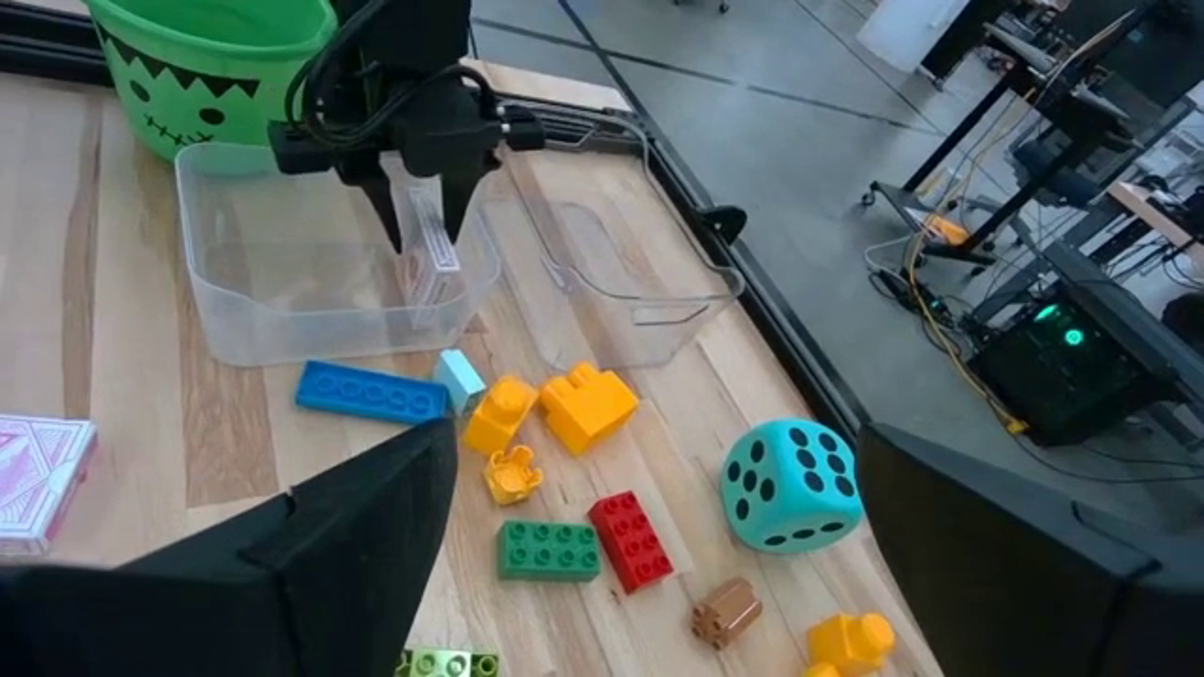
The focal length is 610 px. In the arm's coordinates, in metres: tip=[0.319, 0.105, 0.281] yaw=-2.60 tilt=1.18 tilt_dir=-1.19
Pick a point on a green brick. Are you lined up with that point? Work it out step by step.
Green brick: pixel (546, 548)
Going straight down, the gripper lands: below the picture
Gap right in the picture ≈ 0.064 m
Gap up in the picture ≈ 0.122 m
Picture right, in the arm's axes = (cos(yaw), sin(yaw)) = (cos(-2.60), sin(-2.60)) = (-0.857, -0.516)
Picture up, in the arm's axes = (-sin(yaw), cos(yaw)) = (0.516, -0.857)
Move = gap right × picture right + gap up × picture up = 0.064 × (-0.857, -0.516) + 0.122 × (0.516, -0.857) = (0.008, -0.138) m
Goal = tip + move = (0.319, 0.105) + (0.008, -0.138) = (0.327, -0.033) m
Length of the move = √(0.008² + (-0.138)²) = 0.138 m
Lined up (within 0.02 m)? 0.138 ≥ 0.02, so no
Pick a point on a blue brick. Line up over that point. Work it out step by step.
Blue brick: pixel (341, 388)
Going straight down, the gripper lands: below the picture
Gap right in the picture ≈ -0.090 m
Gap up in the picture ≈ 0.208 m
Picture right, in the arm's axes = (cos(yaw), sin(yaw)) = (cos(-2.60), sin(-2.60)) = (-0.857, -0.516)
Picture up, in the arm's axes = (-sin(yaw), cos(yaw)) = (0.516, -0.857)
Move = gap right × picture right + gap up × picture up = -0.090 × (-0.857, -0.516) + 0.208 × (0.516, -0.857) = (0.184, -0.132) m
Goal = tip + move = (0.319, 0.105) + (0.184, -0.132) = (0.503, -0.027) m
Length of the move = √(0.184² + (-0.132)²) = 0.226 m
Already lined up (within 0.02 m)? 0.226 ≥ 0.02, so no
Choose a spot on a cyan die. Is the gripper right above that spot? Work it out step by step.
Cyan die: pixel (787, 482)
Going straight down, the gripper lands: below the picture
Gap right in the picture ≈ 0.228 m
Gap up in the picture ≈ 0.181 m
Picture right, in the arm's axes = (cos(yaw), sin(yaw)) = (cos(-2.60), sin(-2.60)) = (-0.857, -0.516)
Picture up, in the arm's axes = (-sin(yaw), cos(yaw)) = (0.516, -0.857)
Move = gap right × picture right + gap up × picture up = 0.228 × (-0.857, -0.516) + 0.181 × (0.516, -0.857) = (-0.102, -0.273) m
Goal = tip + move = (0.319, 0.105) + (-0.102, -0.273) = (0.217, -0.168) m
Length of the move = √((-0.102)² + (-0.273)²) = 0.291 m
Lined up (within 0.02 m)? 0.291 ≥ 0.02, so no
